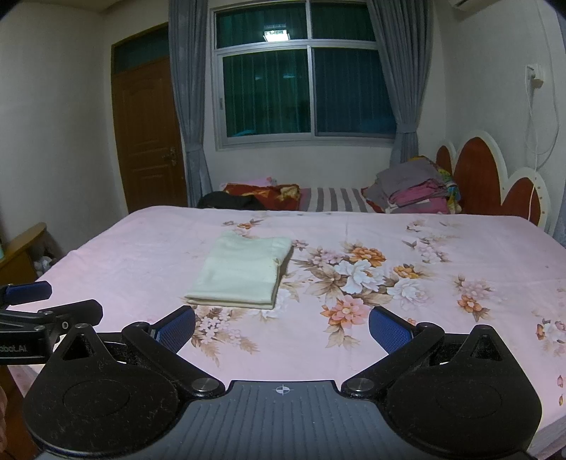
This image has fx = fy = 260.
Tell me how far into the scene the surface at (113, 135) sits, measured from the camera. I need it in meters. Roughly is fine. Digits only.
2.09
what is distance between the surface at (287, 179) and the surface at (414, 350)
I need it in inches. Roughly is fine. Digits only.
87
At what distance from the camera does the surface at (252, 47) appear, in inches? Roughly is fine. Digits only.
70
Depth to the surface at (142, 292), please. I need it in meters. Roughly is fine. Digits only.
0.50
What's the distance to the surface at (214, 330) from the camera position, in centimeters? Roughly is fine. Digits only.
35
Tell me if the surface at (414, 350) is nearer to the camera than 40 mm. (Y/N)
N
